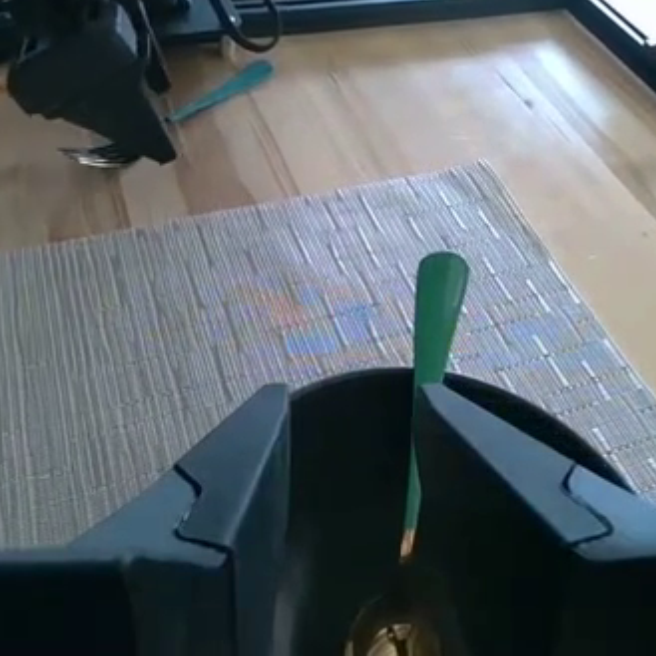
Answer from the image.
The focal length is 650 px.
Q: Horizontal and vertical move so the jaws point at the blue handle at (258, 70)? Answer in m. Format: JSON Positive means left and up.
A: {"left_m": 0.040, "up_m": 0.047}
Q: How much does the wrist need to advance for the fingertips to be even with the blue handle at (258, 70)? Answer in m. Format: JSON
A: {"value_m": 0.393}
